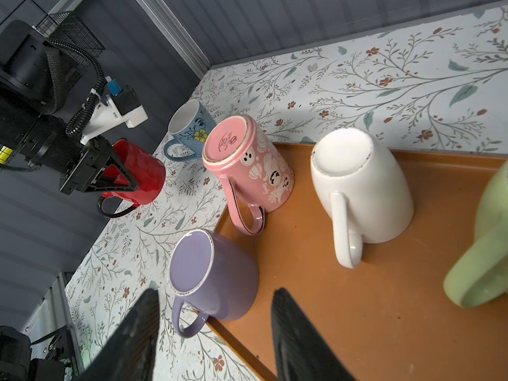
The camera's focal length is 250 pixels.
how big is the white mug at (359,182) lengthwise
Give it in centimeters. 11.6 centimeters
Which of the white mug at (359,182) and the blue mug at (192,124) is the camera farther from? The blue mug
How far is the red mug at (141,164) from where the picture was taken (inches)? 15.6 inches
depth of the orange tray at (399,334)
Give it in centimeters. 21.1 centimeters
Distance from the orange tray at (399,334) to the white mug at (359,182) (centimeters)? 12.7 centimeters
